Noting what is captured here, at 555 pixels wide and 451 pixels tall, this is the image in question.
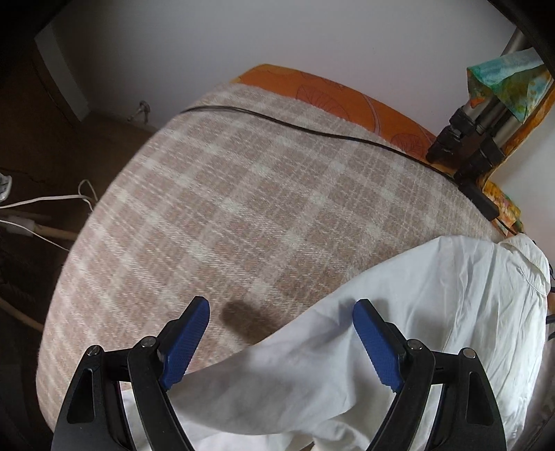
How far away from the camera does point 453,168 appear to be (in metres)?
0.17

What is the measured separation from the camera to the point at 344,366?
11.4 cm

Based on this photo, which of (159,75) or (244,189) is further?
(159,75)

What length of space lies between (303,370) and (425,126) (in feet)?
1.01

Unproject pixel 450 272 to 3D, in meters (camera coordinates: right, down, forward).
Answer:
(0.153, 0.032, 0.140)

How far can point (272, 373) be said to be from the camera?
0.12m

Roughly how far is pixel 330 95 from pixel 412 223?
0.571ft

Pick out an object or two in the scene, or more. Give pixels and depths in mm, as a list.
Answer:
- shirt [398,312]: 127 mm

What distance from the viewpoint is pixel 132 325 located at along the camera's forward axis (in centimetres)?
12.3

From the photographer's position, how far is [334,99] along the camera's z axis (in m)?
0.20

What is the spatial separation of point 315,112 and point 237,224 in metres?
0.15

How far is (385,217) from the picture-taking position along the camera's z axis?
0.15 m

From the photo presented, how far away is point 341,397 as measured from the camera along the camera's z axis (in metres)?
0.11

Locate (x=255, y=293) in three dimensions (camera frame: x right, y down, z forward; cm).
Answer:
(-1.4, 3.7, 13.5)

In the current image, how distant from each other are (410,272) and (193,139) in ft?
0.72

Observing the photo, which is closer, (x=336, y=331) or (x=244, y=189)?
(x=336, y=331)

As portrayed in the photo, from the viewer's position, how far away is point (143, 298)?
131 millimetres
